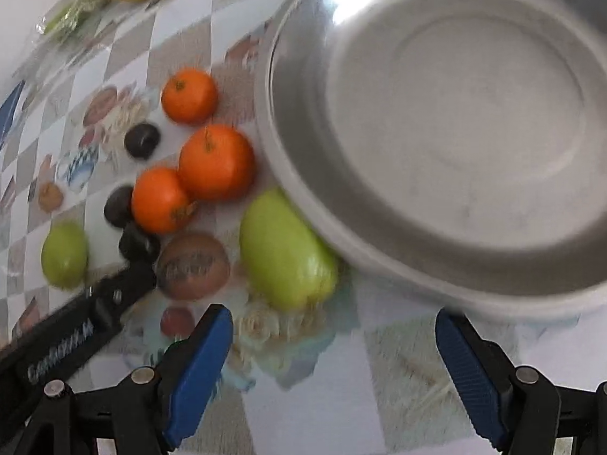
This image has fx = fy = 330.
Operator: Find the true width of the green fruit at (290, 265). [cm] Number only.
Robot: 4.6
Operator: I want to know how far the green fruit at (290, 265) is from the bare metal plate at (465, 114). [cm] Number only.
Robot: 11.1
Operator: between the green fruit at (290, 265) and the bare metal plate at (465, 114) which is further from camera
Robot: bare metal plate
